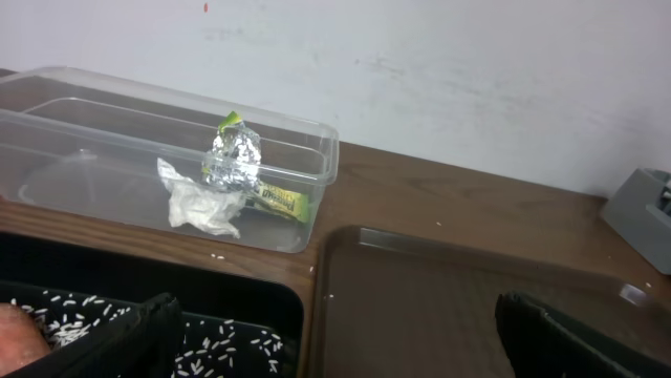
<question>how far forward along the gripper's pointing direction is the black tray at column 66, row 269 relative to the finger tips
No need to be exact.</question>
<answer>~13 cm</answer>
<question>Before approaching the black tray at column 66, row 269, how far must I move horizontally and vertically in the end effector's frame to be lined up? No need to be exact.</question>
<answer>left 20 cm; down 9 cm</answer>
